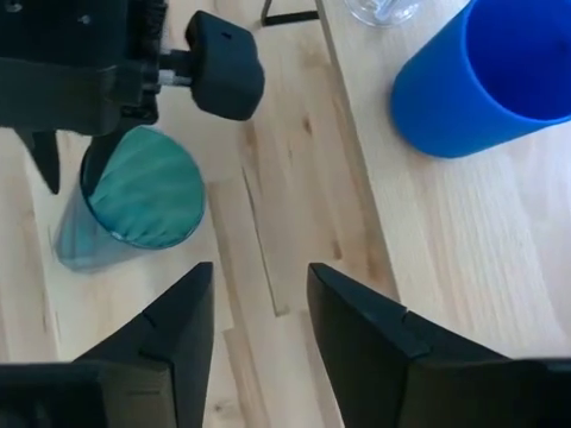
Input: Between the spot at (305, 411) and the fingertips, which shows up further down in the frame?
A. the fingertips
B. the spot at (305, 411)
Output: B. the spot at (305, 411)
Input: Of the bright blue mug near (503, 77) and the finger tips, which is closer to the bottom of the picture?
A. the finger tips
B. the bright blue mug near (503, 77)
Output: A. the finger tips
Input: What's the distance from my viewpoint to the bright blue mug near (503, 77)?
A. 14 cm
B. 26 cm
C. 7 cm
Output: B. 26 cm
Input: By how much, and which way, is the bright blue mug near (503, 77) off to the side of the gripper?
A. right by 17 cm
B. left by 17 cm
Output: A. right by 17 cm
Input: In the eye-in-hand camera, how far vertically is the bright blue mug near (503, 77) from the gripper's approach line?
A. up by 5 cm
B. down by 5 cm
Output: A. up by 5 cm
